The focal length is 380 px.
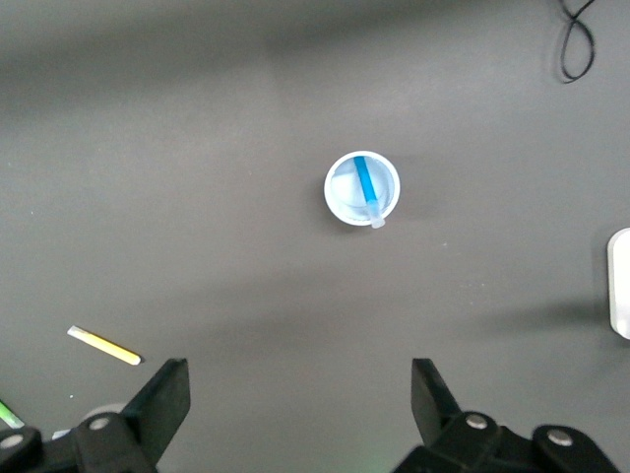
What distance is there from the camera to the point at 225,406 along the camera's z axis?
2.205ft

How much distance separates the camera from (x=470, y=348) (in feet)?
1.979

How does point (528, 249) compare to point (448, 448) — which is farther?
point (528, 249)

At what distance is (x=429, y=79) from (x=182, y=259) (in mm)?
460

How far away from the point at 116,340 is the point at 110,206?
23.8 centimetres

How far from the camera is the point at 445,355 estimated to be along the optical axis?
61.0cm

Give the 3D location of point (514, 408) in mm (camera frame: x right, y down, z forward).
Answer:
(323, 280, 620)

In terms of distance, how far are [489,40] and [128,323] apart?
706mm

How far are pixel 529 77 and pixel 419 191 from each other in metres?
0.206

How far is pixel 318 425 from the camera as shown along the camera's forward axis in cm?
66.3

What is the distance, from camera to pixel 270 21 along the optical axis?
52.2cm

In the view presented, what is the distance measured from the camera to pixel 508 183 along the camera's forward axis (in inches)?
21.29

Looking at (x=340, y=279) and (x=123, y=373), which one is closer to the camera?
(x=340, y=279)

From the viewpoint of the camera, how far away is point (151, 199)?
59.8 centimetres

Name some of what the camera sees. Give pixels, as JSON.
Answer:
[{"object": "blue cup", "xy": [340, 196]}]

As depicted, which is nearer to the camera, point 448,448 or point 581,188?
point 448,448

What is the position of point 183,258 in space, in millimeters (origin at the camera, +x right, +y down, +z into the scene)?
(-217, 33, 615)

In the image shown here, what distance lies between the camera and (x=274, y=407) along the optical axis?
66.3 centimetres
